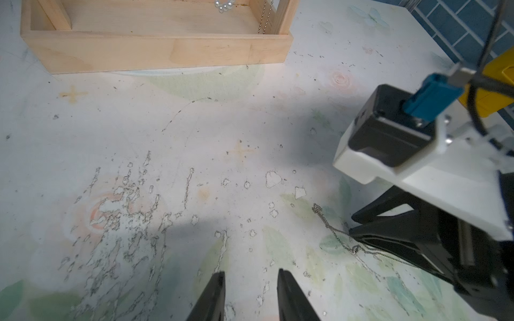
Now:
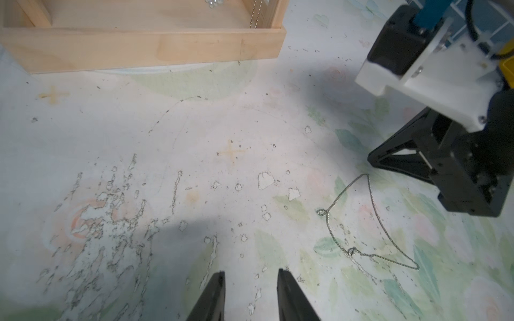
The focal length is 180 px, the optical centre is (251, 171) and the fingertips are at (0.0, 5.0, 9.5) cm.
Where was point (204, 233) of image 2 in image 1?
[214, 227]
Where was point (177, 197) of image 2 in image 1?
[189, 193]
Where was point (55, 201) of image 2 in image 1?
[75, 194]
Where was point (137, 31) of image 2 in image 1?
[153, 35]
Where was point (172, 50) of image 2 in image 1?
[185, 54]
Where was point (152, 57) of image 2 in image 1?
[166, 60]
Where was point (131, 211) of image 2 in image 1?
[146, 204]
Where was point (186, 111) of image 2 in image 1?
[198, 112]
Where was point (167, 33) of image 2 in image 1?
[180, 38]
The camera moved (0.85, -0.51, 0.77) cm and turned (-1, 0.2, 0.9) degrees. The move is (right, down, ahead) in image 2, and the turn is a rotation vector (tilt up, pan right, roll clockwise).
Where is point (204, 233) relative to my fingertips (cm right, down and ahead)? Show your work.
In image 1: (214, 227)
Lens distortion: small, but non-square pixels can throw off triangulation
Depth ≈ 16.2 cm
Right of the camera ≈ -4.2 cm
Down from the camera ≈ 5.2 cm
Offset = (right, down, depth) - fingertips = (-4.2, 5.2, 16.2) - (0.0, 5.0, 9.5) = (-4.2, 0.2, 6.7) cm
Would closing now pinch that exact spot? no
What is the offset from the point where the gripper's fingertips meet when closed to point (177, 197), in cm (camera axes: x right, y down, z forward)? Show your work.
In image 1: (189, 193)
Lens distortion: small
With the camera's turn undone = (189, 193) rotated by (1, -0.2, -0.9) degrees = (189, 191)
Parallax in x = 189 - 177 = 12 px
Pixels from centre = 189 - 251 = -62 px
Depth = (focal length * move right - pixels from centre * move ahead) / parallax = (180 * 0.85 - (-62) * 0.77) / 12 = (153 - (-47.74)) / 12 = 200.74 / 12 = 16.7 cm
Right of the camera ≈ -6.9 cm
Down from the camera ≈ 2.2 cm
Offset = (right, down, depth) - fingertips = (-6.9, 2.2, 16.7) - (0.0, 5.0, 9.5) = (-6.9, -2.8, 7.2) cm
Would closing now pinch that exact spot? no
